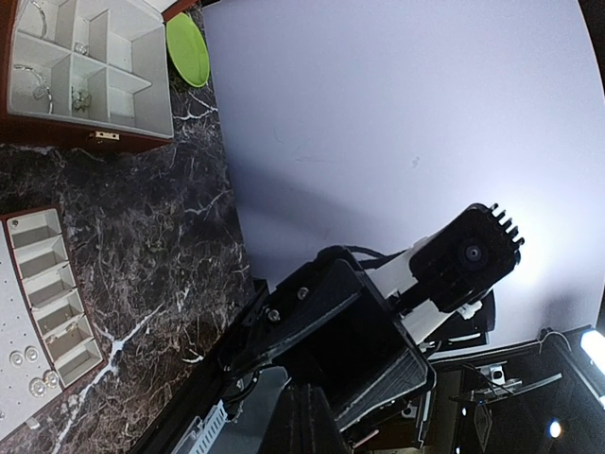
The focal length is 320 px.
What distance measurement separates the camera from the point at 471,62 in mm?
582

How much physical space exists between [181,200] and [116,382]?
283mm

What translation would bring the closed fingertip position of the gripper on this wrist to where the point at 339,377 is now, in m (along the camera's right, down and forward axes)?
(0.023, 0.031, 0.078)

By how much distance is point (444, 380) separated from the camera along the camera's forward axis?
0.733 metres

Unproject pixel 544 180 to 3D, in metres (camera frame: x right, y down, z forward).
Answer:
(0.579, -0.111, 0.594)

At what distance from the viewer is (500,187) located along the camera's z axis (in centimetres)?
62.5

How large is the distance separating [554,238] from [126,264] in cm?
87.0

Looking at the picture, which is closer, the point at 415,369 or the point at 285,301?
the point at 415,369

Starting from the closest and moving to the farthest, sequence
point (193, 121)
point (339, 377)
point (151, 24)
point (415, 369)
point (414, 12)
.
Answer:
1. point (415, 369)
2. point (339, 377)
3. point (151, 24)
4. point (193, 121)
5. point (414, 12)

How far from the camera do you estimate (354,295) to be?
157 millimetres

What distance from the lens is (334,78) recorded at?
0.658 metres

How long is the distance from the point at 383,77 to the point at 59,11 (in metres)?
0.609

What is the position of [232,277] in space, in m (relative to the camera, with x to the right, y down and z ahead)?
(-0.120, 0.095, 0.611)

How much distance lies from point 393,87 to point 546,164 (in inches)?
15.95

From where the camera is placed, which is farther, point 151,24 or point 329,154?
point 329,154

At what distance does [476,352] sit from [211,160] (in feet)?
2.551

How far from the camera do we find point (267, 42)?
26.29 inches

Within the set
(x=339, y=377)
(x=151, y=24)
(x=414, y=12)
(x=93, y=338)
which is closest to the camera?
(x=339, y=377)

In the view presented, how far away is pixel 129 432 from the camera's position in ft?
0.919

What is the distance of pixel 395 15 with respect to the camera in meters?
0.595

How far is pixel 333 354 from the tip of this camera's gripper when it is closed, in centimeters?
8.5

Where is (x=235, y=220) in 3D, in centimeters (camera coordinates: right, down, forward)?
(-12.3, -1.5, 67.2)

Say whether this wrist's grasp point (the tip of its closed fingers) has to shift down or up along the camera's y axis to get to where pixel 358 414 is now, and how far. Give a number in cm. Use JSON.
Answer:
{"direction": "down", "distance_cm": 1.9}

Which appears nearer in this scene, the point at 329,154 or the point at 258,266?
the point at 329,154

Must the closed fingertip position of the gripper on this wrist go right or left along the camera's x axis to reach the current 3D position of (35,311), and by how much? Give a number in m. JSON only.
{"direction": "left", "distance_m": 0.209}

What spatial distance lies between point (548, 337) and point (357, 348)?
2.705 ft

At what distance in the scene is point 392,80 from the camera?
0.632 metres
